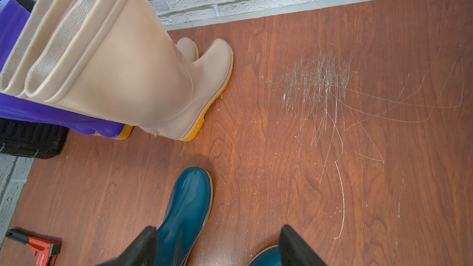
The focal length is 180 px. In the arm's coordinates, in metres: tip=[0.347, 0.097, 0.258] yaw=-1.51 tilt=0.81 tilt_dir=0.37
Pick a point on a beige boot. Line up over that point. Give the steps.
Beige boot: pixel (120, 75)
Where the gripper would land: (260, 206)
Error right in the picture ≈ -0.134 m
Error up in the picture ≈ 0.146 m
Picture right, in the arm's axes = (cos(yaw), sin(yaw)) = (cos(-1.51), sin(-1.51)) = (0.061, -0.998)
Picture up, in the arm's axes = (-sin(yaw), cos(yaw)) = (0.998, 0.061)
Move = error right * picture right + error up * picture up = -0.134 * (0.061, -0.998) + 0.146 * (0.998, 0.061) = (0.138, 0.143) m
Target = tip + move = (0.347, 0.097) + (0.138, 0.143) = (0.485, 0.240) m
Distance to move = sqrt(0.138^2 + 0.143^2) = 0.199 m
Lined up to begin with (within 0.02 m)? 0.199 >= 0.02, so no
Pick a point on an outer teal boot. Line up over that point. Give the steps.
Outer teal boot: pixel (189, 203)
Where the gripper would land: (260, 206)
Error right in the picture ≈ -0.120 m
Error up in the picture ≈ 0.005 m
Picture right, in the arm's axes = (cos(yaw), sin(yaw)) = (cos(-1.51), sin(-1.51)) = (0.061, -0.998)
Picture up, in the arm's axes = (-sin(yaw), cos(yaw)) = (0.998, 0.061)
Move = error right * picture right + error up * picture up = -0.120 * (0.061, -0.998) + 0.005 * (0.998, 0.061) = (-0.002, 0.120) m
Target = tip + move = (0.347, 0.097) + (-0.002, 0.120) = (0.345, 0.217) m
Distance to move = sqrt((-0.002)^2 + 0.120^2) = 0.120 m
Lined up to begin with (within 0.02 m)? 0.120 >= 0.02, so no
